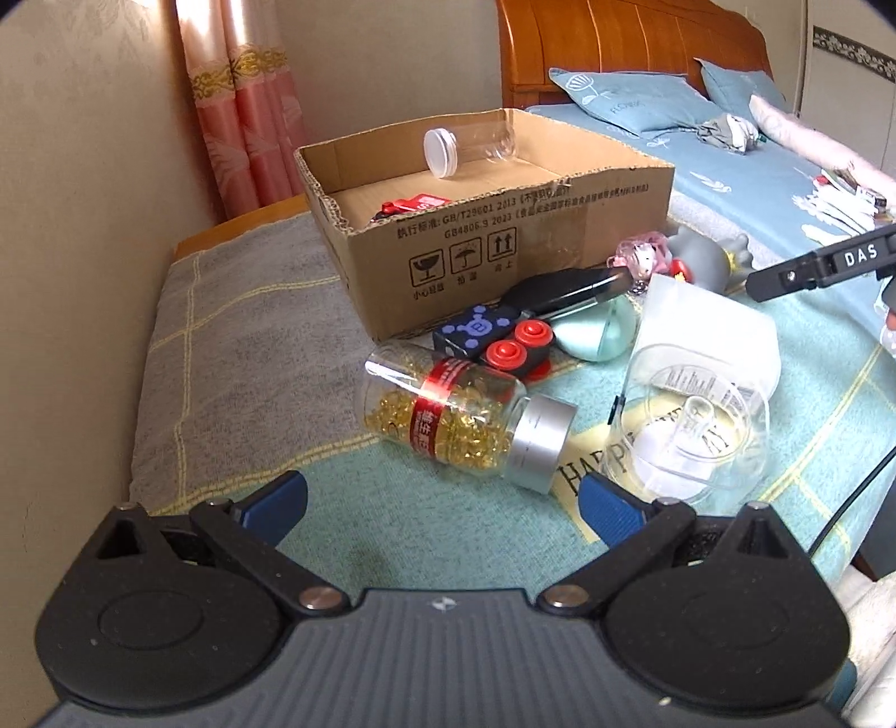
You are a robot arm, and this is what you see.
(1) Is the pill bottle near (468, 415) more than 10 cm in width? Return a boolean.
Solution: False
(2) Say which is more distant from the camera: the cardboard box near (558, 205) or the pill bottle near (468, 415).
Solution: The cardboard box
